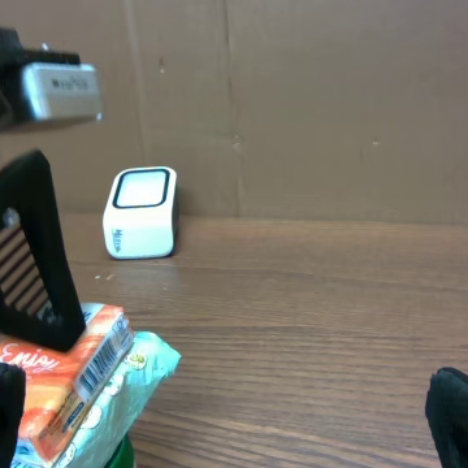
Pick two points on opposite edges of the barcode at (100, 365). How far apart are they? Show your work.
Actual span: about 3.7 cm
Endpoints: (85, 389), (126, 326)
Span in the image = sqrt((126 - 85)^2 + (389 - 326)^2) = 75 px
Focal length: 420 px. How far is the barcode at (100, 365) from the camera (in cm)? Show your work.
Depth = focal length * actual span / span in the image = 420 * 3.7 / 75 = 20.7 cm
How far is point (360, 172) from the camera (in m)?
0.58
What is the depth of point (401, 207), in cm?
58.9
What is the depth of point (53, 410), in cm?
17.0
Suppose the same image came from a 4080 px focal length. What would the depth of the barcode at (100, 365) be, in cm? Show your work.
Depth = focal length * actual span / span in the image = 4080 * 3.7 / 75 = 201.3 cm
